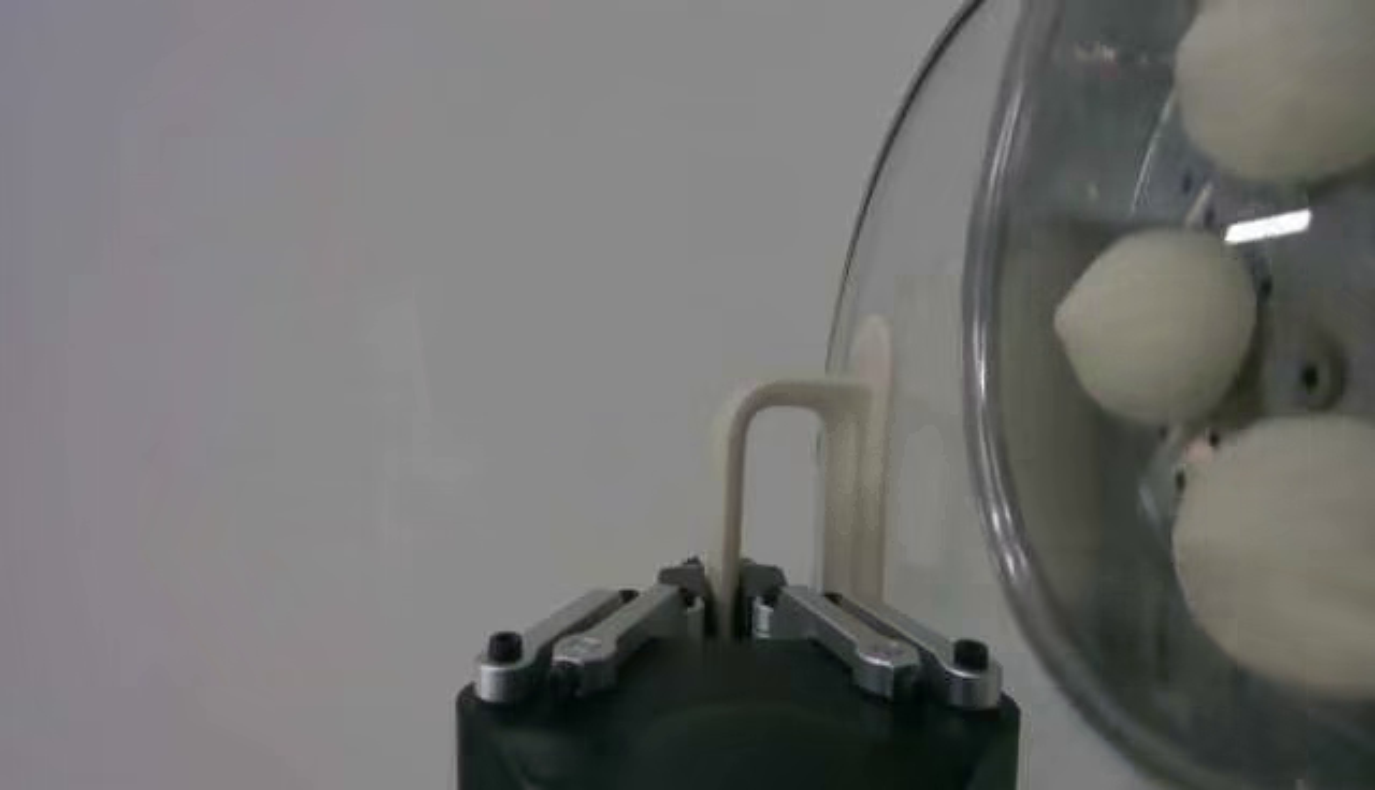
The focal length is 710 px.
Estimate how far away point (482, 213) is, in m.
0.532
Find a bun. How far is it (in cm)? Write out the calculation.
Pixel: (1159, 323)
Edge pixels: (1097, 258), (1226, 387)
Apparent size = sqrt((1226 - 1097)^2 + (387 - 258)^2) = 182 px
True size ≈ 6.6 cm
Depth = focal length * true size / apparent size = 710 * 6.6 / 182 = 25.7 cm
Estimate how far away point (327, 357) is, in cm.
54.1
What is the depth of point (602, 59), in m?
0.524
